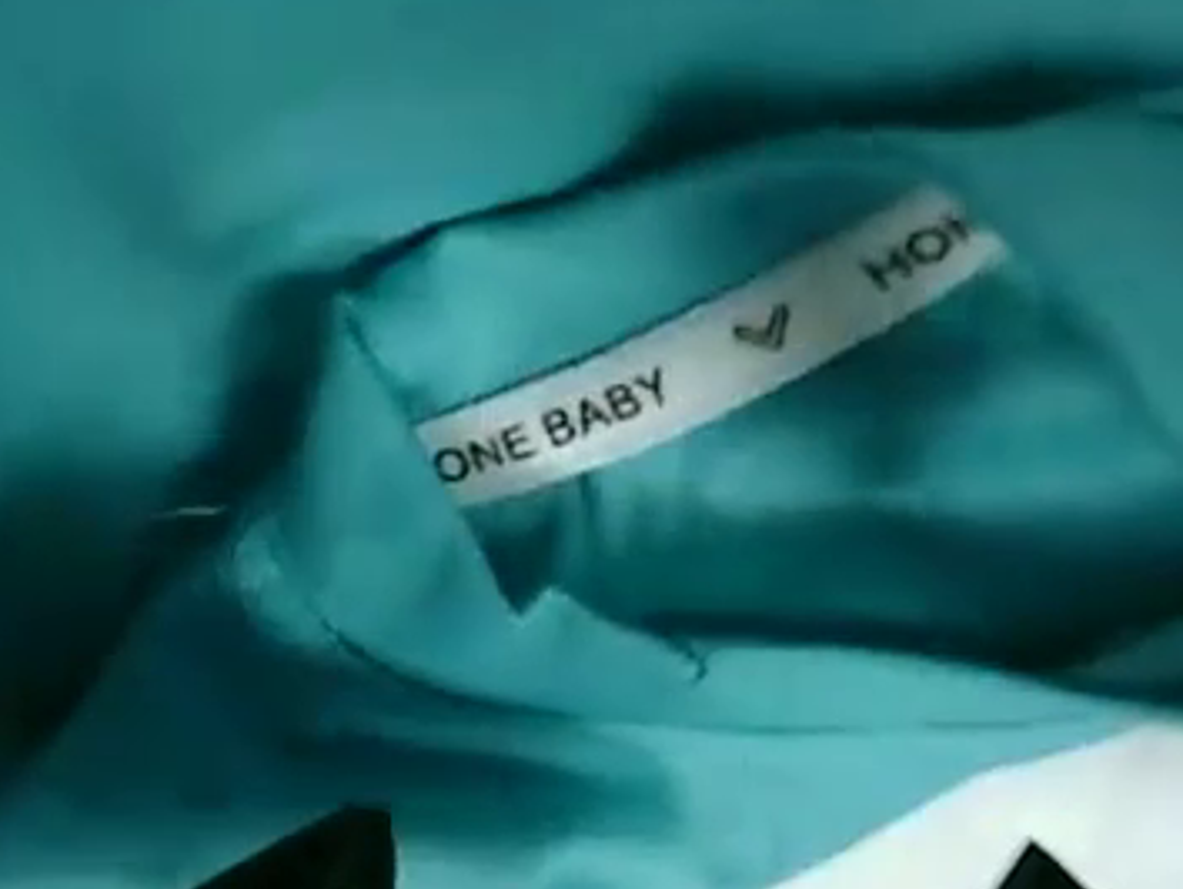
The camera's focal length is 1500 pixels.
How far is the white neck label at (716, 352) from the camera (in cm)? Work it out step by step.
True size ≈ 1.1 cm
Edge pixels: (695, 307), (742, 407)
Size in pixels = √((742 - 695)² + (407 - 307)²) = 110 px
Distance from the camera = focal length × true size / size in pixels = 1500 × 1.1 / 110 = 15.0 cm
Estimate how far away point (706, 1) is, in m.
0.14
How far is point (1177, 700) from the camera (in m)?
0.15
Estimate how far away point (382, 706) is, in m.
0.16
